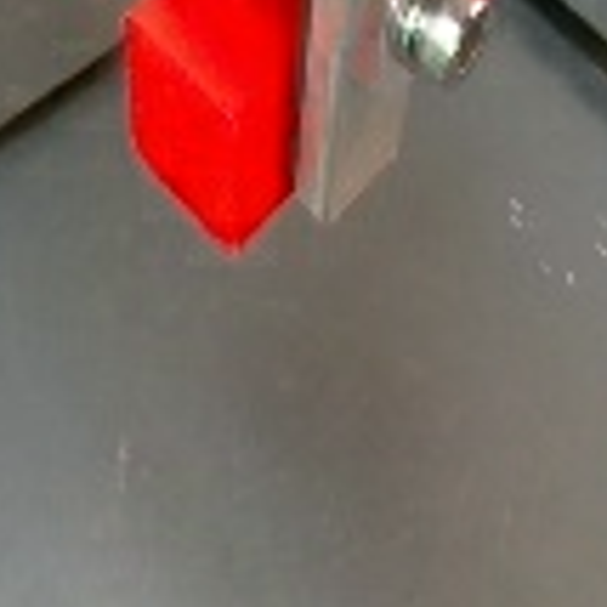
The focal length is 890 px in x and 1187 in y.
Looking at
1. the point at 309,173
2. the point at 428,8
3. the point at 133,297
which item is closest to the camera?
the point at 428,8

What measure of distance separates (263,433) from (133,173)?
0.249ft

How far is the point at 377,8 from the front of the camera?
0.113 m

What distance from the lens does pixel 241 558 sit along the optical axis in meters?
0.214

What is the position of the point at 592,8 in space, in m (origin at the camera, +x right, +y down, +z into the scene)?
(0.088, -0.068, 0.280)

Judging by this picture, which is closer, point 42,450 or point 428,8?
point 428,8

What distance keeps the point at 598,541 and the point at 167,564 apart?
103 millimetres

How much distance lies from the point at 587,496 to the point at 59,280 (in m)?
0.144

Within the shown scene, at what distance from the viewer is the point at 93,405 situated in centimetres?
22.9

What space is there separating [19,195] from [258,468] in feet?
0.319

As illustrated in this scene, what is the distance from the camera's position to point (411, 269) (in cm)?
25.1

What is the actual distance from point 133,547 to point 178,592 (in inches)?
0.56

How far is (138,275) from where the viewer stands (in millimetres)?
247

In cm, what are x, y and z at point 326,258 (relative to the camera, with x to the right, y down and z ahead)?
(0.6, -1.0, 25.2)

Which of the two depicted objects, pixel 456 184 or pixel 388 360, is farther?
pixel 456 184

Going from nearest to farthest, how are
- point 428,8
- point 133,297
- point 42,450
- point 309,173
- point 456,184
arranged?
1. point 428,8
2. point 309,173
3. point 42,450
4. point 133,297
5. point 456,184

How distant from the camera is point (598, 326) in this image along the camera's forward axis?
24.6 centimetres

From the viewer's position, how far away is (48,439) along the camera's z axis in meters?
0.224

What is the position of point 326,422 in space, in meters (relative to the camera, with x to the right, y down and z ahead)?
(0.005, 0.023, 0.230)

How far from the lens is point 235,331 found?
0.790 feet

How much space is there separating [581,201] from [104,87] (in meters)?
0.146

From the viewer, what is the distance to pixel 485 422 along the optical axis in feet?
0.761

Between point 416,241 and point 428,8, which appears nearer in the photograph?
point 428,8
